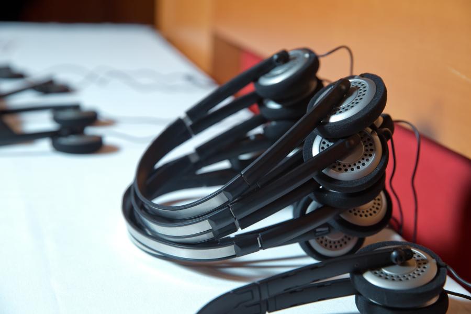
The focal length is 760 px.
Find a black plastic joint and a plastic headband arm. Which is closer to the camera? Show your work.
Black plastic joint: at (222, 223), depth ≈ 46.3 cm
Plastic headband arm: at (236, 85), depth ≈ 56.3 cm
Depths: 46.3 < 56.3
Closer: black plastic joint
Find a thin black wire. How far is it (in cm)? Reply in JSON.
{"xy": [413, 175], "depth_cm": 51.5}
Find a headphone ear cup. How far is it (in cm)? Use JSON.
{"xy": [402, 279], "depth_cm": 42.1}
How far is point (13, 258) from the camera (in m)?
0.498
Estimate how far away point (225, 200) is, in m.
0.460
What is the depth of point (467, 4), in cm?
50.9
